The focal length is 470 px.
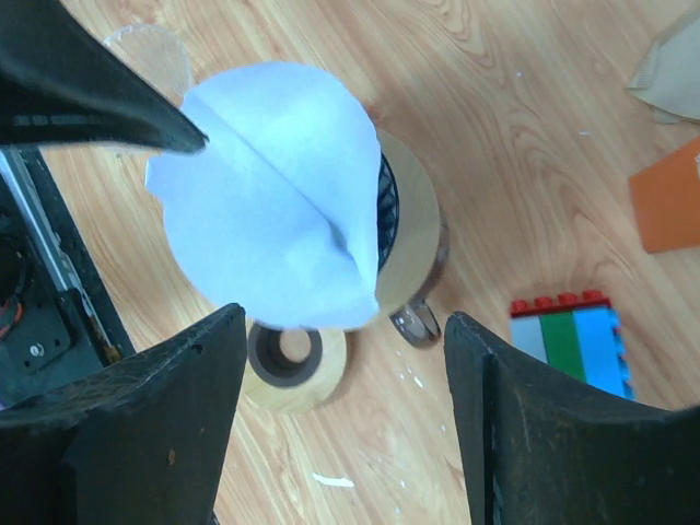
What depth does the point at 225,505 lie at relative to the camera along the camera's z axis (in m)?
0.40

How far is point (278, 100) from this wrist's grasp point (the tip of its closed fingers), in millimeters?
109

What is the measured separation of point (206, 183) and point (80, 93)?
0.348ft

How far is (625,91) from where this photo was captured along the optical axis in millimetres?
324

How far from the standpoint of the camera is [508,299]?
0.34 m

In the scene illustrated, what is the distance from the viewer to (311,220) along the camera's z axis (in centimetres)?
25.4

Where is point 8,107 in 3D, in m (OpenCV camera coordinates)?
(-0.088, -0.040, 0.122)

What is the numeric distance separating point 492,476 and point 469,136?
0.30 m

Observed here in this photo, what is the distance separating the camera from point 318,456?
0.38m

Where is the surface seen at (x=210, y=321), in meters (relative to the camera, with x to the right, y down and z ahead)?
(-0.037, 0.016, 0.126)

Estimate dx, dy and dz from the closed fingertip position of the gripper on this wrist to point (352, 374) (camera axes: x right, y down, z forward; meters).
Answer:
(0.004, 0.072, 0.223)

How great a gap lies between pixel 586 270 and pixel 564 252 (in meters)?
0.02

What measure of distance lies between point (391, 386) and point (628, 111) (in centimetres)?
26.5

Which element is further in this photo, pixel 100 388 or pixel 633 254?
pixel 633 254

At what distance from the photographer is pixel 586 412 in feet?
0.21

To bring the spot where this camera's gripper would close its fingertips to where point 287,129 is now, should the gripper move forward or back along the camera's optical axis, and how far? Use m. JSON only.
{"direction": "forward", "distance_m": 0.070}

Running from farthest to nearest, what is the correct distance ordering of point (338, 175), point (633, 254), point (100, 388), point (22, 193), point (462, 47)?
point (22, 193) → point (462, 47) → point (633, 254) → point (338, 175) → point (100, 388)

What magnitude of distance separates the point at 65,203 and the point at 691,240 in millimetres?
502

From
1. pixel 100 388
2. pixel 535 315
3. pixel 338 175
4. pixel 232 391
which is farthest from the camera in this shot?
pixel 535 315

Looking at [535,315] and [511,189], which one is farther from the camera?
[511,189]

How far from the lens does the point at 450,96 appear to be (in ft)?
1.17

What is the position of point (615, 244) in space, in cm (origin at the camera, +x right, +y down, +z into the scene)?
(18.7, -1.3, 32.4)

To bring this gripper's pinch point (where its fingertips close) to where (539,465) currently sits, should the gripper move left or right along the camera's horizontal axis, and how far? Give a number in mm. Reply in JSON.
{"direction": "right", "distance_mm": 29}

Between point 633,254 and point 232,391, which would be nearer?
point 232,391

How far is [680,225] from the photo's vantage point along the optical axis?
0.820ft

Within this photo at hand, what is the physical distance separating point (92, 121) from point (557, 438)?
0.14 meters

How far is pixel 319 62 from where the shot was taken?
0.39 metres
